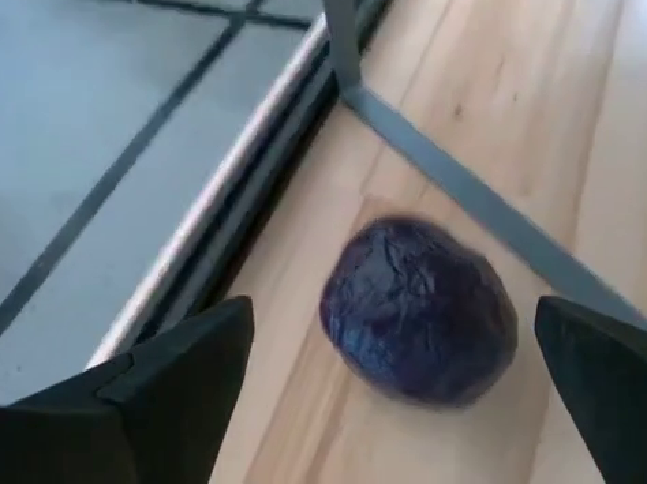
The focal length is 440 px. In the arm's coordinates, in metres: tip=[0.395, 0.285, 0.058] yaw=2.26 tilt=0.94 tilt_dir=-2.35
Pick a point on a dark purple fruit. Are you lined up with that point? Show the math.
Dark purple fruit: at (419, 310)
Where the gripper would land if lowered vertically: (402, 335)
Error right in the picture ≈ 0.005 m
Error up in the picture ≈ 0.005 m
Picture right, in the arm's axes = (cos(yaw), sin(yaw)) = (cos(2.26), sin(2.26)) = (-0.636, 0.772)
Picture up, in the arm's axes = (-sin(yaw), cos(yaw)) = (-0.772, -0.636)
Move = error right × picture right + error up × picture up = 0.005 × (-0.636, 0.772) + 0.005 × (-0.772, -0.636) = (-0.007, 0.001) m
Goal = tip + move = (0.395, 0.285) + (-0.007, 0.001) = (0.388, 0.286) m
Distance to move = √((-0.007)² + 0.001²) = 0.007 m
Lined up (within 0.02 m)? 0.007 < 0.02, so yes
